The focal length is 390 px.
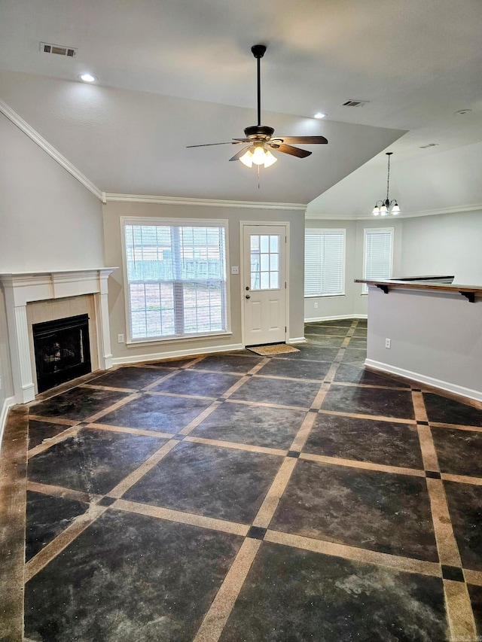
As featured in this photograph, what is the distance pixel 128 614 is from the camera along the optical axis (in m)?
1.67

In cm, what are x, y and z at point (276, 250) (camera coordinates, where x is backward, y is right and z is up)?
(-659, 61, 121)

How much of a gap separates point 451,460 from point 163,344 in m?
4.26

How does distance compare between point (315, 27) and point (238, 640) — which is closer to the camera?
point (238, 640)

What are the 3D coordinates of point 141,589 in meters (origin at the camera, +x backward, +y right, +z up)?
(-1.79, -0.46, -1.25)

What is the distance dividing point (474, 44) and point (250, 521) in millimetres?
3587

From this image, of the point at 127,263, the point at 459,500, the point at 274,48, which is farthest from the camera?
the point at 127,263

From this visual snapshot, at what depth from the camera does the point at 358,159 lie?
208 inches

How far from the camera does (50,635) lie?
1.58m

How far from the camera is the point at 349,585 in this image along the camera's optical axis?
179 cm

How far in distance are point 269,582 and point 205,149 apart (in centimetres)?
445

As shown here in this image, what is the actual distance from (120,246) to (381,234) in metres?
5.95

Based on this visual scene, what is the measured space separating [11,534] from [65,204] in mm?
3701

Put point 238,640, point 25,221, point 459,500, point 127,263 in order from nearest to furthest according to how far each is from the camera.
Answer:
point 238,640, point 459,500, point 25,221, point 127,263

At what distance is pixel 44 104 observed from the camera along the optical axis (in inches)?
146

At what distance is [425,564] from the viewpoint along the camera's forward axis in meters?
1.91

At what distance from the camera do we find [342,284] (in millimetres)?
9078

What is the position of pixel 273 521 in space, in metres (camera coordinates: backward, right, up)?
(-2.24, 0.19, -1.17)

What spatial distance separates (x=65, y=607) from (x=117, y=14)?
3214 mm

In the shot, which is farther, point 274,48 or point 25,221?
point 25,221

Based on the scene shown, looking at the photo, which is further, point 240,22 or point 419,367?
point 419,367

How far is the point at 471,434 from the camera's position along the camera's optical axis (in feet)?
10.7

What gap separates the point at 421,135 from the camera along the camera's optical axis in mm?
5070
